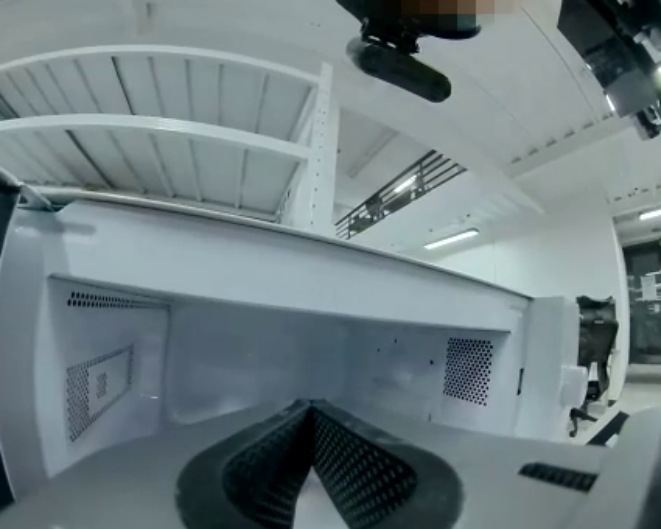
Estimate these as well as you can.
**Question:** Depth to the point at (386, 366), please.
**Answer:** ~0.28 m

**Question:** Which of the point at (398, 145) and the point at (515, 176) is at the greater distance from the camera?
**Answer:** the point at (398, 145)

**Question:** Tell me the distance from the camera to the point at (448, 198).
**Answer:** ~3.46 m

